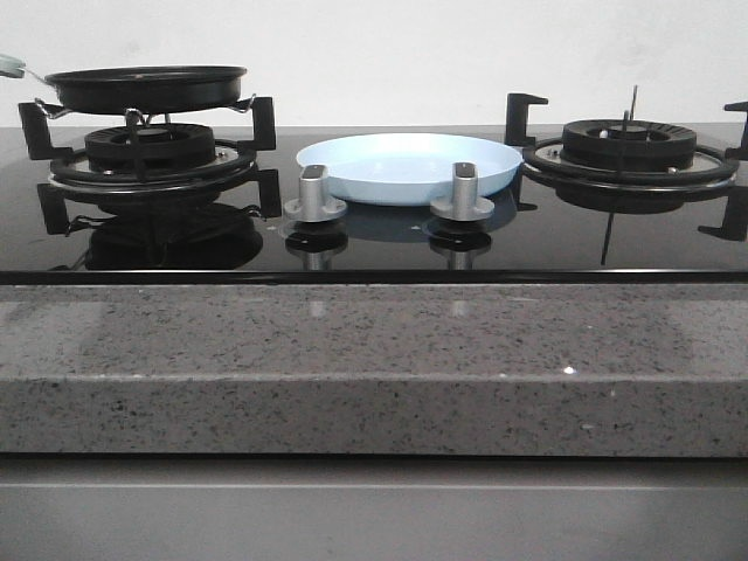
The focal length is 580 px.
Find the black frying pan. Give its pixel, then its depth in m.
(123, 89), 0.438 m
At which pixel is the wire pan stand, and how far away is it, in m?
(247, 106), 0.533 m
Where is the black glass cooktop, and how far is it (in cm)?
(539, 231), 83.5 cm
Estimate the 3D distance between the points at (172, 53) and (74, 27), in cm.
13.0
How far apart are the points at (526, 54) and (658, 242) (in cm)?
33.7
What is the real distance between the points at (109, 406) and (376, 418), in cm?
11.2
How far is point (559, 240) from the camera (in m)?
0.839
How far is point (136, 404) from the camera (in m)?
0.241
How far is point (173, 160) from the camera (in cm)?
48.9
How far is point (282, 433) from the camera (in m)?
0.245
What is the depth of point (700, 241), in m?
0.840
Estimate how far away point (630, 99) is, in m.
0.773
